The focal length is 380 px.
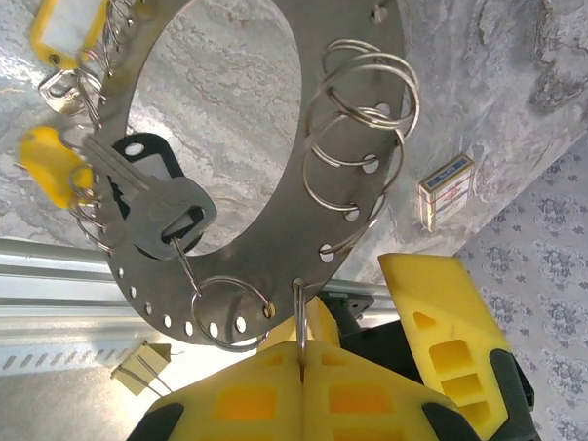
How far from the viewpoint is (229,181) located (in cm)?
26.8

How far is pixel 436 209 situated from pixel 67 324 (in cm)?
36.9

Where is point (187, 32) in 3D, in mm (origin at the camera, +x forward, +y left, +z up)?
(184, 52, 91)

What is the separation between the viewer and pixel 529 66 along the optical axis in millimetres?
353

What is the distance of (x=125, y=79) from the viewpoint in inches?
7.10

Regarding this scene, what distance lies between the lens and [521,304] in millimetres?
618

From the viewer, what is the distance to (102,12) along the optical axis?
16.1 centimetres

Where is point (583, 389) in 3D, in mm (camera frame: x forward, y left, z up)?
(547, -415, -243)

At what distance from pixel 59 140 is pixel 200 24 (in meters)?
0.09

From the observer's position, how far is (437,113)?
33.2cm

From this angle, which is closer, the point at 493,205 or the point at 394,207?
the point at 394,207

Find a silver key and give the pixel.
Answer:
(141,191)

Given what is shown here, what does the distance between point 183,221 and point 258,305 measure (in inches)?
1.31

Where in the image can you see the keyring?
[268, 260]

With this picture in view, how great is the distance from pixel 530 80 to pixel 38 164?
0.42m

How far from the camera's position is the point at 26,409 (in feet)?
1.11

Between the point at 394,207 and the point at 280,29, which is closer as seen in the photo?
the point at 280,29

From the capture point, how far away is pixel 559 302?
0.59 metres

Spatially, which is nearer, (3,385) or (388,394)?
(388,394)
